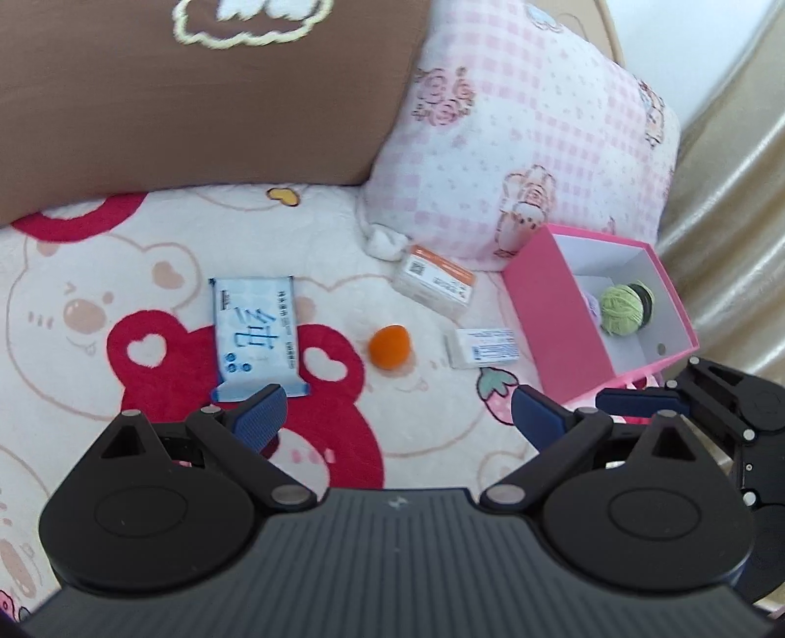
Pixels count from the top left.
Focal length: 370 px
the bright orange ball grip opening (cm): 4.0
